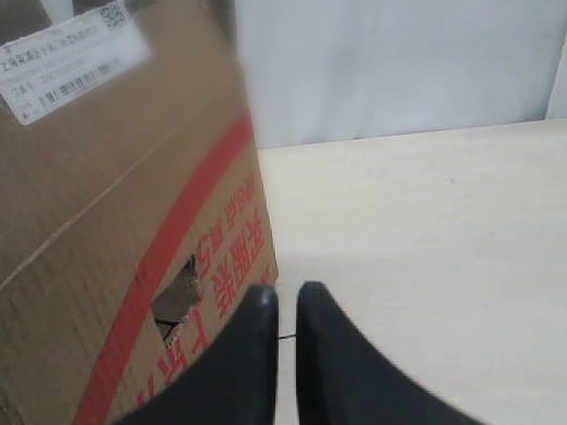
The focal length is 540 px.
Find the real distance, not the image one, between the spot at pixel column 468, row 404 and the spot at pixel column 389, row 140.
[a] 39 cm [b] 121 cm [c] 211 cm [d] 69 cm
a
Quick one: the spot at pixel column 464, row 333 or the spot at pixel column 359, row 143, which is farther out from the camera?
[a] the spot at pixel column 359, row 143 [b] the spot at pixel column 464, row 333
a
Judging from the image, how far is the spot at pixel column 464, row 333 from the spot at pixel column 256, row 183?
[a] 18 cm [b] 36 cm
a
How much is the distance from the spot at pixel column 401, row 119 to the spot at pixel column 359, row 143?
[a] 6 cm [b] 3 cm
a
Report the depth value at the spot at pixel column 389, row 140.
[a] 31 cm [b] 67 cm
b
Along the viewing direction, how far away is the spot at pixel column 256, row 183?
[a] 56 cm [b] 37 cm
b
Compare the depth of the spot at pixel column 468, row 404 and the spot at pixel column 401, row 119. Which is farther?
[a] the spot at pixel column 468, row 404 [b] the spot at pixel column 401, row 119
b
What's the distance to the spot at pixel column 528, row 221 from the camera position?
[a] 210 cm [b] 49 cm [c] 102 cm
b
